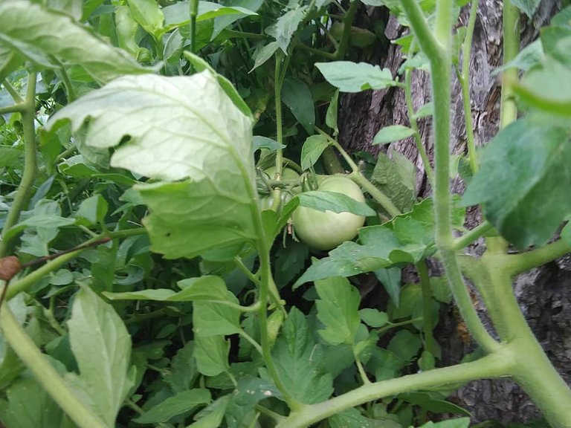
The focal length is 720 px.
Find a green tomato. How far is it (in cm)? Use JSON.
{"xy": [328, 220], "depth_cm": 63.0}
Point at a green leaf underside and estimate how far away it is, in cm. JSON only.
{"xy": [177, 154], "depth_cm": 35.8}
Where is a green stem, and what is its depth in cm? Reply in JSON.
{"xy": [61, 261], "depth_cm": 50.5}
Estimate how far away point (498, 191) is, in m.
0.338
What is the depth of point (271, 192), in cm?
64.3
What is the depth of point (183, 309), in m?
0.599
